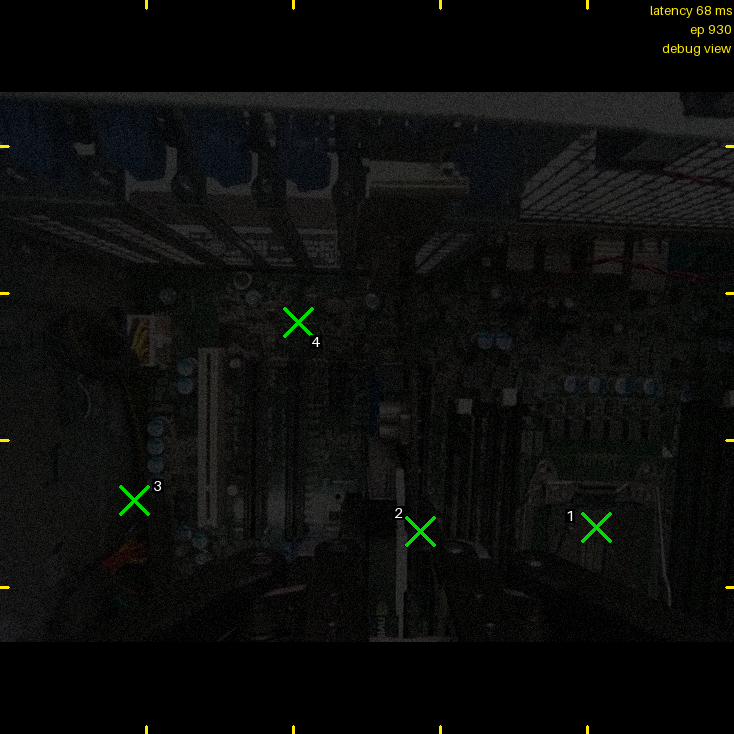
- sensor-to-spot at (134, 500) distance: 22.6 cm
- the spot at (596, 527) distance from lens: 23.7 cm
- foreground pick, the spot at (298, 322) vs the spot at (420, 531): the spot at (420, 531)
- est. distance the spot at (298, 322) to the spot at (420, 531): 13.0 cm
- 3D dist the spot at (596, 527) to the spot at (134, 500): 24.0 cm
